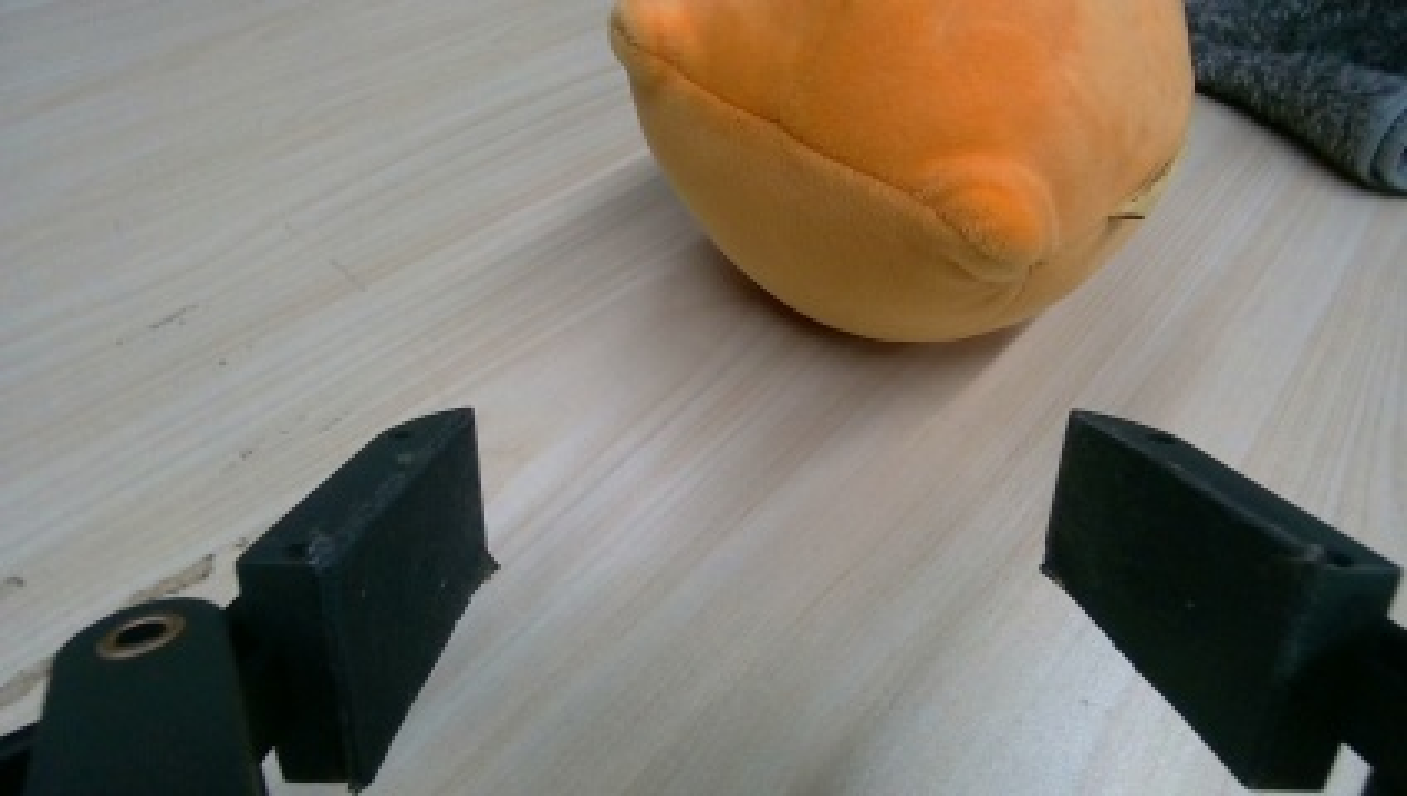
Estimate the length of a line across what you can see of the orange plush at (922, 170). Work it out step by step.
Real span ≈ 11.8 cm
Edge pixels: (665, 170), (1169, 170)
Apparent span = 1169 - 665 = 504 px
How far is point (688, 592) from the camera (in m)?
0.158
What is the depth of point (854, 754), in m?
0.139
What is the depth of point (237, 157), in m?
0.255
